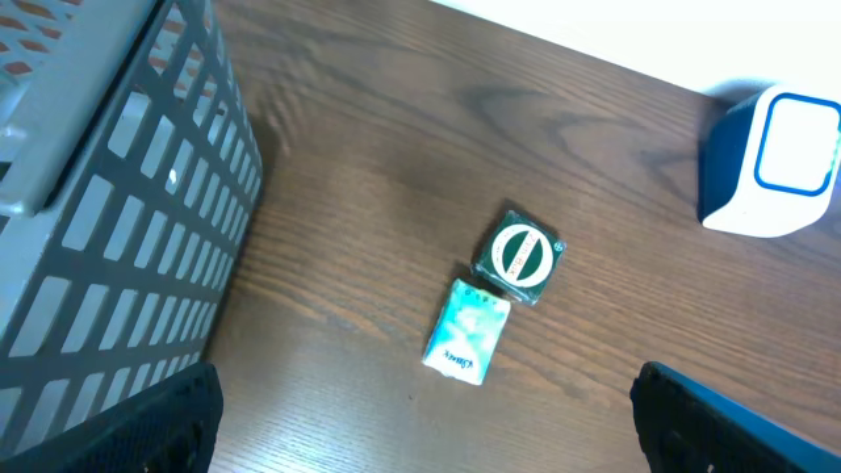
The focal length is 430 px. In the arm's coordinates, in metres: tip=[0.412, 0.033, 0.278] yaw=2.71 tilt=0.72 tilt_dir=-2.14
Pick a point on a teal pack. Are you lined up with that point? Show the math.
Teal pack: pixel (475, 313)
Spot straight below the gripper: (380, 359)
Offset right in the picture ≈ 0.076 m
Offset up in the picture ≈ 0.037 m
Picture right, in the arm's axes = (cos(yaw), sin(yaw)) = (cos(2.71), sin(2.71)) = (-0.908, 0.418)
Picture up, in the arm's axes = (-sin(yaw), cos(yaw)) = (-0.418, -0.908)
Move = offset right · picture right + offset up · picture up = 0.076 · (-0.908, 0.418) + 0.037 · (-0.418, -0.908) = (-0.084, -0.002) m
Goal = tip + move = (0.412, 0.033) + (-0.084, -0.002) = (0.328, 0.031) m
Length of the move = √((-0.084)² + (-0.002)²) = 0.084 m
Lined up (within 0.02 m)? 0.084 ≥ 0.02, so no
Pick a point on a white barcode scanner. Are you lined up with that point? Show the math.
White barcode scanner: pixel (769, 158)
Spot straight below the gripper: (380, 359)
Offset right in the picture ≈ 0.332 m
Offset up in the picture ≈ 0.173 m
Picture right, in the arm's axes = (cos(yaw), sin(yaw)) = (cos(2.71), sin(2.71)) = (-0.908, 0.418)
Picture up, in the arm's axes = (-sin(yaw), cos(yaw)) = (-0.418, -0.908)
Move = offset right · picture right + offset up · picture up = 0.332 · (-0.908, 0.418) + 0.173 · (-0.418, -0.908) = (-0.374, -0.018) m
Goal = tip + move = (0.412, 0.033) + (-0.374, -0.018) = (0.038, 0.015) m
Length of the move = √((-0.374)² + (-0.018)²) = 0.374 m
Lined up (within 0.02 m)? 0.374 ≥ 0.02, so no
